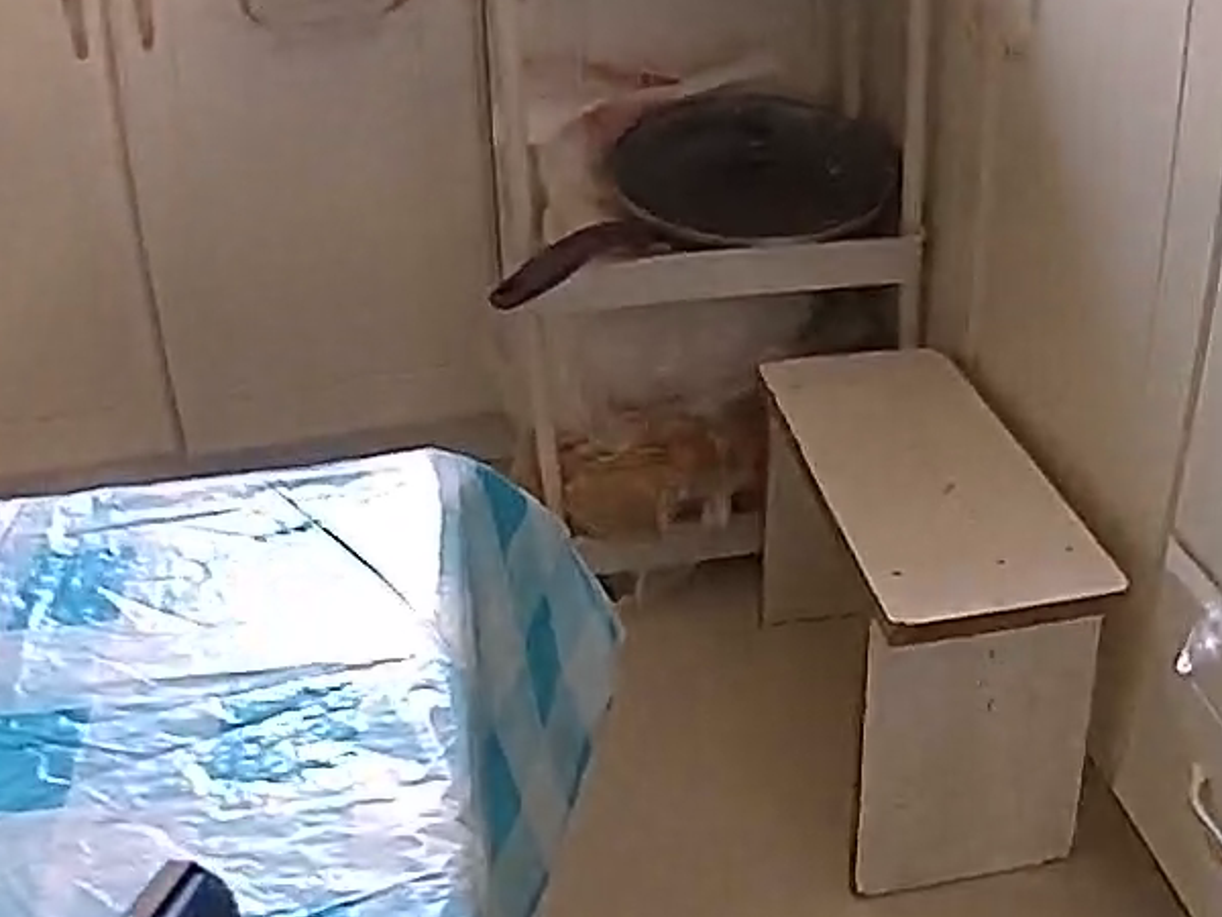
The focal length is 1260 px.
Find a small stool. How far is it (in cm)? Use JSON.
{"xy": [905, 506], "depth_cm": 87.1}
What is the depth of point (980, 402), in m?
1.00
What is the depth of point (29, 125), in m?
1.05
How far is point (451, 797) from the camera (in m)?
0.40
